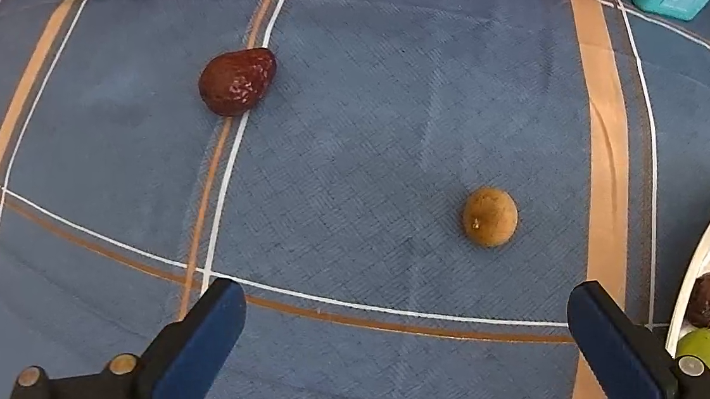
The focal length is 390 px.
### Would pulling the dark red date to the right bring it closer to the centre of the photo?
yes

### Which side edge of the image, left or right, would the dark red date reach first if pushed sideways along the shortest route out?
left

